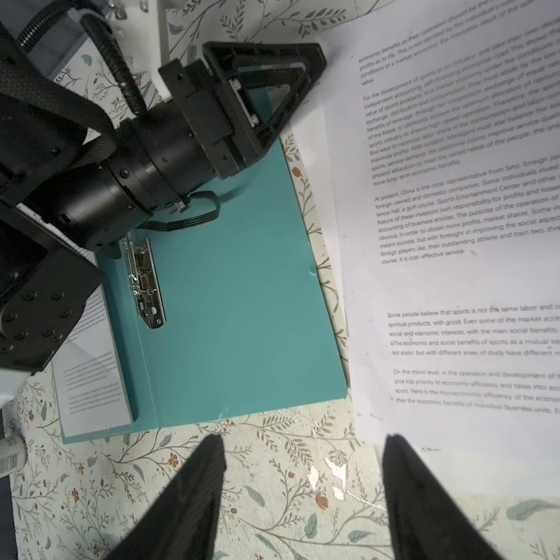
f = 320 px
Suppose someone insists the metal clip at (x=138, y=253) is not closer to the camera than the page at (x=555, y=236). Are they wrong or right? right
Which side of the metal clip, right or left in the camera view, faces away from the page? left
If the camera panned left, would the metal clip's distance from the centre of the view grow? no
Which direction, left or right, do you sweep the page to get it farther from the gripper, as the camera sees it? right
